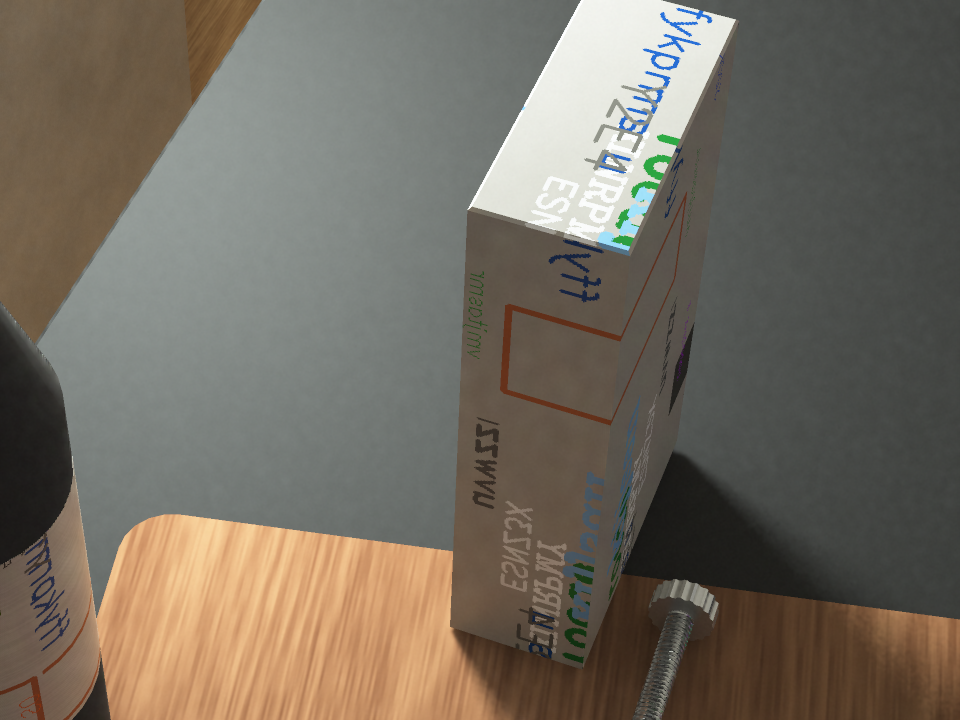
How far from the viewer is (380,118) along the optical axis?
0.814m

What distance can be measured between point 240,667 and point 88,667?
71 millimetres

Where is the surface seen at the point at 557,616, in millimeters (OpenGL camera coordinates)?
(21, -70, -644)

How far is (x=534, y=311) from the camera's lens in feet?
1.840

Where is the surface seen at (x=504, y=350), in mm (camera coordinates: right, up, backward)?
(6, 2, -575)

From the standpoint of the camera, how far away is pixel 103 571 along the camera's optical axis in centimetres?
67.9

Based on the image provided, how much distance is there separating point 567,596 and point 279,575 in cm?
9.1

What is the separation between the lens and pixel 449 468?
709mm

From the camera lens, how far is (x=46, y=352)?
735 millimetres

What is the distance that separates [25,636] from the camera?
0.557 m

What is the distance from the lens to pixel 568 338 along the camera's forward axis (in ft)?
1.848

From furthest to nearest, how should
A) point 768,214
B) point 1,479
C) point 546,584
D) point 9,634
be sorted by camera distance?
point 768,214 > point 546,584 > point 9,634 > point 1,479

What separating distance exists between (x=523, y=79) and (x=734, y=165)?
8.3 cm

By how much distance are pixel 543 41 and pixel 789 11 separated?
93mm

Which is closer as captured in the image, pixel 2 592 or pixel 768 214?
pixel 2 592

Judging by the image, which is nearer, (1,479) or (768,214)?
(1,479)

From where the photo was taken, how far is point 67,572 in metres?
0.560
